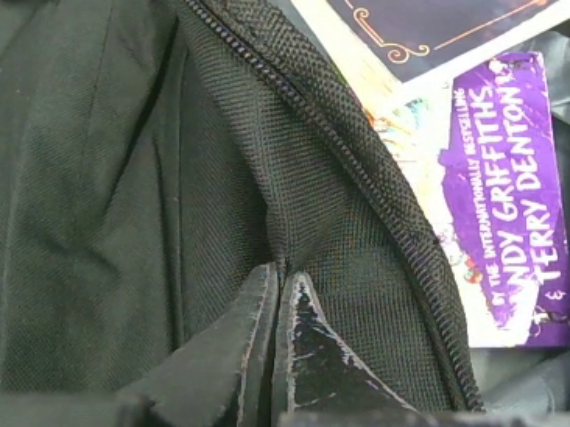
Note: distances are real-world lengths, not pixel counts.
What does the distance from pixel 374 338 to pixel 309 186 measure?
0.143 ft

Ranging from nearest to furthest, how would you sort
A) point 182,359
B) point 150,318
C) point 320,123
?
point 182,359
point 320,123
point 150,318

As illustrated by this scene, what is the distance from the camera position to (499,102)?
0.833ft

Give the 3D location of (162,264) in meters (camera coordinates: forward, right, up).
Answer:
(0.243, -0.048, -0.020)

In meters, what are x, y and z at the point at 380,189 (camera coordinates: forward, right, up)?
(0.149, 0.024, 0.006)

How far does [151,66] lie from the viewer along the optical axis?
266 millimetres

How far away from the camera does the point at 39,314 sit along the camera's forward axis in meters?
0.238

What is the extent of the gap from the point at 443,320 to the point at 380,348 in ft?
0.059

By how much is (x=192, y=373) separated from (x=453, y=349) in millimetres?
87

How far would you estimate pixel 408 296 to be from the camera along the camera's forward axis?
0.157 meters

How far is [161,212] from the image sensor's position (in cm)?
25.0

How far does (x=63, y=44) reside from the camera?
0.270 m

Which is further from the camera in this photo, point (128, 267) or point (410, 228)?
point (128, 267)

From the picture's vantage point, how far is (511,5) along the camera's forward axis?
0.845 ft

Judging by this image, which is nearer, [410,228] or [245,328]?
[245,328]

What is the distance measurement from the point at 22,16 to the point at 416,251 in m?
0.225

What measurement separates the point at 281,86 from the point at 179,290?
118mm

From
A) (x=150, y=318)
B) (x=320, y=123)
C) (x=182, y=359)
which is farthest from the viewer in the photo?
(x=150, y=318)

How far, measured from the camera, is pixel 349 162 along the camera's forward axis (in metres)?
0.148

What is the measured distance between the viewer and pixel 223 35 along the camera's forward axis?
0.145m

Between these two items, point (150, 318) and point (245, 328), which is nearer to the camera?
point (245, 328)

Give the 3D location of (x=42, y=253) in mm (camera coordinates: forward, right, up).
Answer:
(244, -95, -15)

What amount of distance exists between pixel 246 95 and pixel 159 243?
11.5 cm
